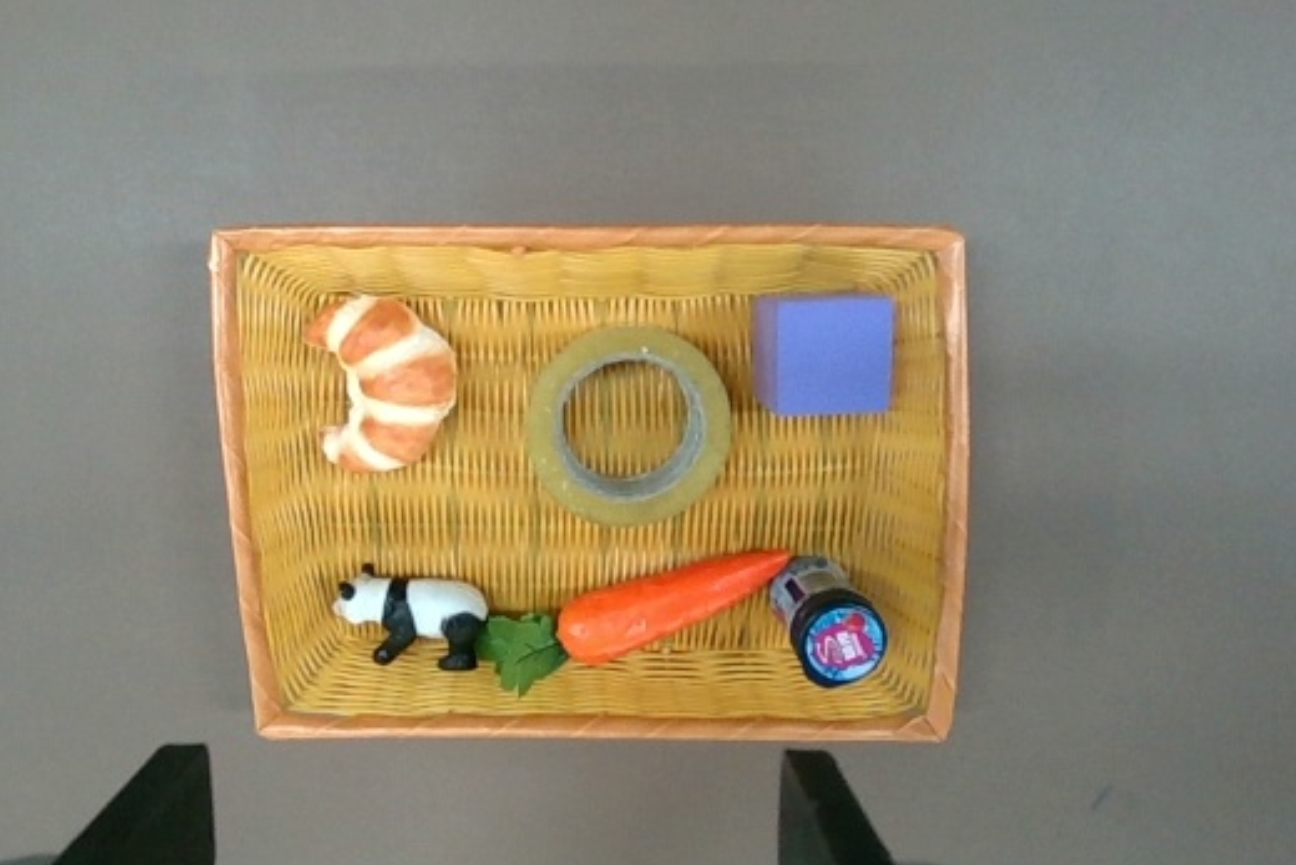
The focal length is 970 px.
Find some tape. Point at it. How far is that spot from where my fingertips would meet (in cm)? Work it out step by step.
Where the fingertips would meet: pixel (495, 807), depth ≈ 16.4 cm
Tape: pixel (656, 494), depth ≈ 53.0 cm
Ahead = object depth - fingertip depth = 53.0 - 16.4 = 36.6 cm
Right of the fingertips ≈ 6.5 cm
Down from the fingertips ≈ -3.3 cm
Total distance = √(ahead² + right² + down²) = √(36.6² + 6.5² + (-3.3)²) = 37.3 cm
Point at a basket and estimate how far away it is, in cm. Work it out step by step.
Location: (866, 492)
Edge pixels: (228, 482), (965, 482)
Size in pixels = 965 - 228 = 737 px
True size ≈ 39.5 cm
Distance = focal length × true size / size in pixels = 970 × 39.5 / 737 = 52.0 cm
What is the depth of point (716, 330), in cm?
56.4
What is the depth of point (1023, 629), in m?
0.598
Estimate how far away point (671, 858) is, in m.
0.627
